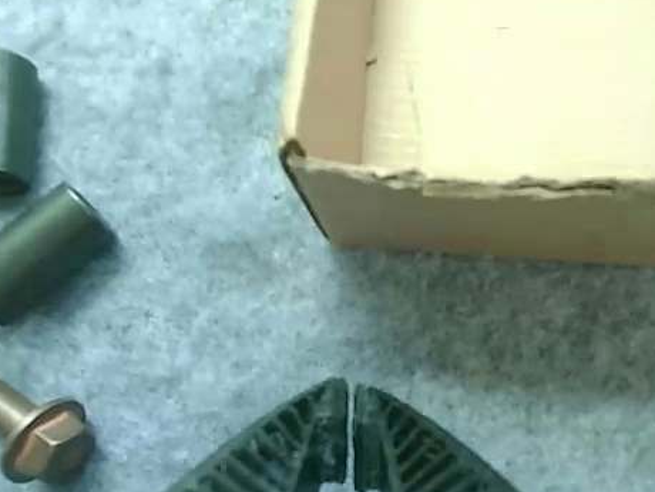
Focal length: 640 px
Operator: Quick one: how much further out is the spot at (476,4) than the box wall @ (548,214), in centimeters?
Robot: 5.8
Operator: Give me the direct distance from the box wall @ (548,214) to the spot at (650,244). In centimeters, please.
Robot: 2.9
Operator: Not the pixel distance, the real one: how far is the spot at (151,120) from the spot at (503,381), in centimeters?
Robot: 11.4
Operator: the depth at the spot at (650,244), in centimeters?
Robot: 12.7
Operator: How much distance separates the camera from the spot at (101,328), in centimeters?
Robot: 16.4
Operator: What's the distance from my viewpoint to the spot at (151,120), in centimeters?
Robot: 18.0
